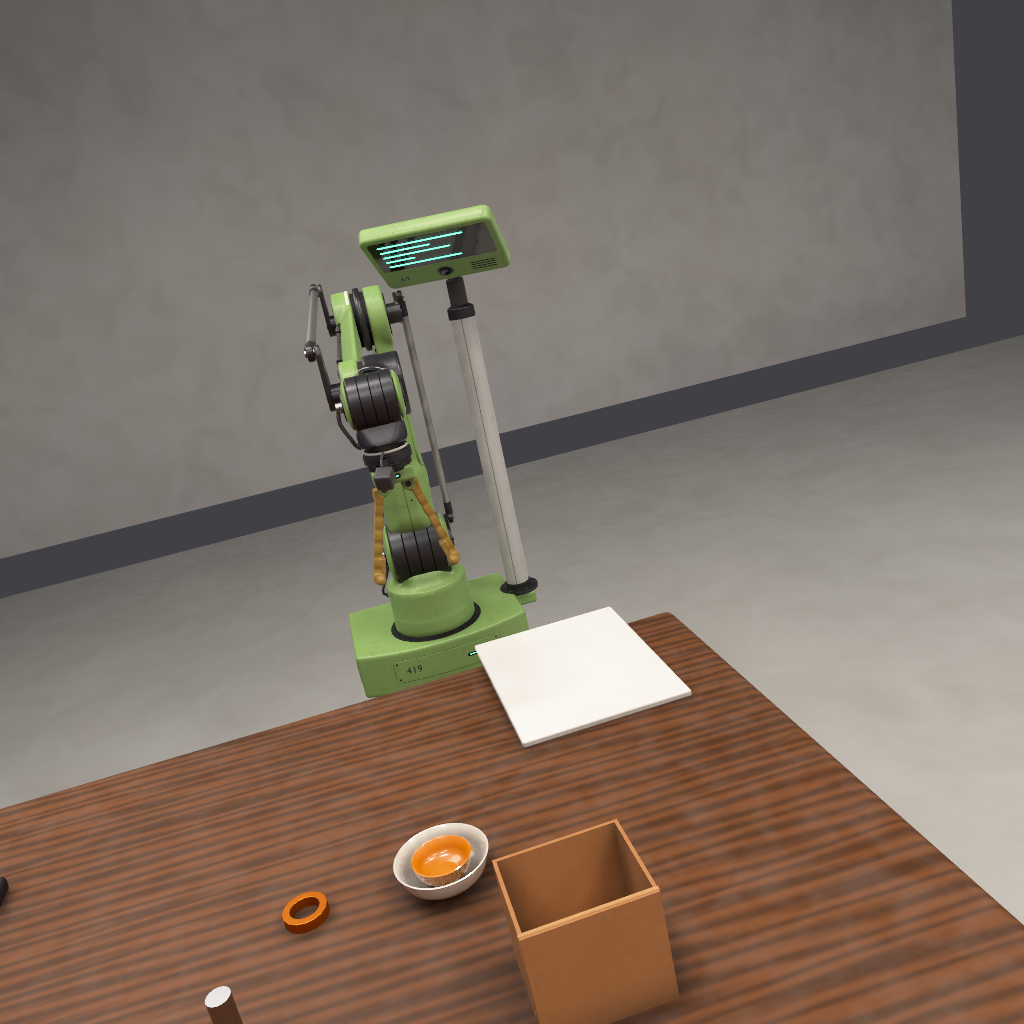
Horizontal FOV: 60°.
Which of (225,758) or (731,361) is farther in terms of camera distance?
(731,361)

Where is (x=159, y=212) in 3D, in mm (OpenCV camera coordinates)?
(-2759, -2344, 6995)

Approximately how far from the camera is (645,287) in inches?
317.53

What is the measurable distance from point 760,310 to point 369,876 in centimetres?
801.0

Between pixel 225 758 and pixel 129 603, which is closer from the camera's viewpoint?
pixel 225 758

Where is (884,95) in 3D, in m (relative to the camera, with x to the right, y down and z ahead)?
(3.393, -3.793, 8.141)

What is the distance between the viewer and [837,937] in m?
0.915

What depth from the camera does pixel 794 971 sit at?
2.910ft

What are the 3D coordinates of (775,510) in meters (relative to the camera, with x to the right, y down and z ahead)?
(1.431, -0.008, 4.856)

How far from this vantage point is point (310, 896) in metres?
1.116

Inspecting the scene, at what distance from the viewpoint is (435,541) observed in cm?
188.1

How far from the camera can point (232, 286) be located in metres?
7.253

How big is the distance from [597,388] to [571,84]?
2564mm

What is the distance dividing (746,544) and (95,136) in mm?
5742

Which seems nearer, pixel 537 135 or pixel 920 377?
pixel 920 377

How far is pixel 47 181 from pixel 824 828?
24.523 feet

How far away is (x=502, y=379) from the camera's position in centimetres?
796.8

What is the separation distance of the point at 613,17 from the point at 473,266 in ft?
22.155

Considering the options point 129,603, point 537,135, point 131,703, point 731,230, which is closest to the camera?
point 131,703

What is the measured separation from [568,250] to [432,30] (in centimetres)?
204.0

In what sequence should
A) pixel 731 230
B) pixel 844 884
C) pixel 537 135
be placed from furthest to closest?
pixel 731 230
pixel 537 135
pixel 844 884

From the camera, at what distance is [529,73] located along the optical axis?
290.51 inches

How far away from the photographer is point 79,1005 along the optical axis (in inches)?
40.84
